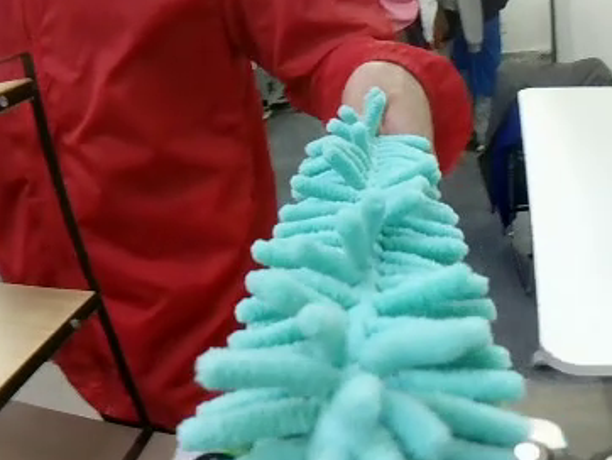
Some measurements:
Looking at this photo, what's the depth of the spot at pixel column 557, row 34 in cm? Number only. 337
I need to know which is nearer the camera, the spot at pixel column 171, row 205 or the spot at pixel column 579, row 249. spot at pixel column 171, row 205
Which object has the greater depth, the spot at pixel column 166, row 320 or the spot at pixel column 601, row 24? spot at pixel column 601, row 24
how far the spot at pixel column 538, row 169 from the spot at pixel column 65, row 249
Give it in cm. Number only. 78
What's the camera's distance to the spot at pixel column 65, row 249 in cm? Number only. 65
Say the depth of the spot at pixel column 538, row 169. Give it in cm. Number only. 101
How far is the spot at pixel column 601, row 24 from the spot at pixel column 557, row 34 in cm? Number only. 29
